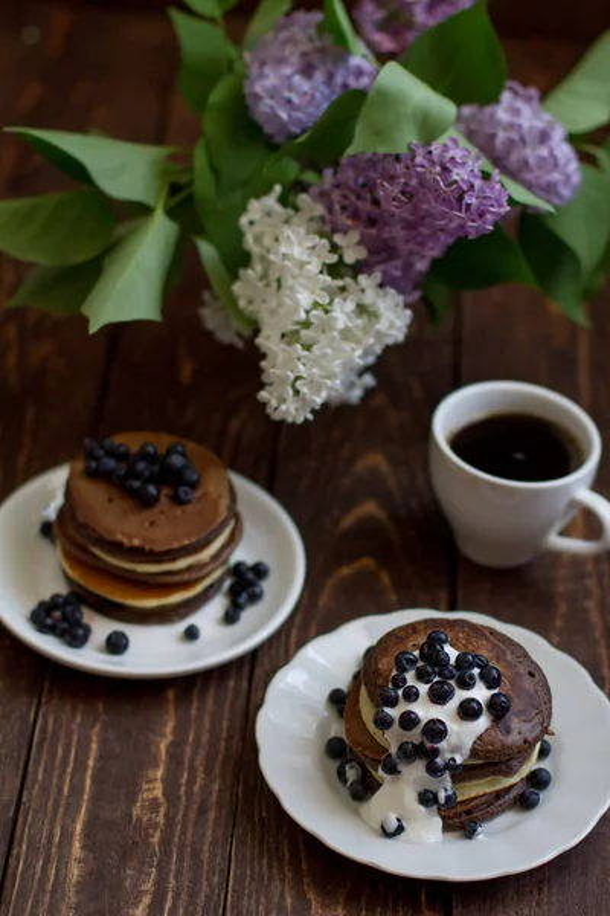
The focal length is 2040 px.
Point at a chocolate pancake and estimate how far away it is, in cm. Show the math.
Pixel: (497, 655)
Endpoints: (389, 632), (549, 721)
Apparent span = sqrt((549 - 389)^2 + (721 - 632)^2) = 183 px
True span: about 8.7 cm
Distance = focal length * true span / apparent span = 2040 * 8.7 / 183 = 97.0 cm
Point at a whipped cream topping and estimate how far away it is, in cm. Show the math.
Pixel: (415, 773)
Endpoints: (394, 834), (458, 652)
Apparent span = sqrt((458 - 394)^2 + (834 - 652)^2) = 193 px
True span: about 9.0 cm
Distance = focal length * true span / apparent span = 2040 * 9.0 / 193 = 95.1 cm
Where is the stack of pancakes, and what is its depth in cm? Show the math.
Pixel: (491, 747)
Endpoints: (365, 658), (536, 761)
Apparent span = sqrt((536 - 365)^2 + (761 - 658)^2) = 200 px
True span: about 9.4 cm
Distance = focal length * true span / apparent span = 2040 * 9.4 / 200 = 95.9 cm
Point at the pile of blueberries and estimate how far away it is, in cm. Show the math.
Pixel: (142, 469)
Endpoints: (84, 454), (197, 483)
Apparent span = sqrt((197 - 84)^2 + (483 - 454)^2) = 117 px
True span: about 6.1 cm
Distance = focal length * true span / apparent span = 2040 * 6.1 / 117 = 106.4 cm
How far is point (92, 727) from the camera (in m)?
1.030
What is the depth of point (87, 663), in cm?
103.3
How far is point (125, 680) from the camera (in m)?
1.055
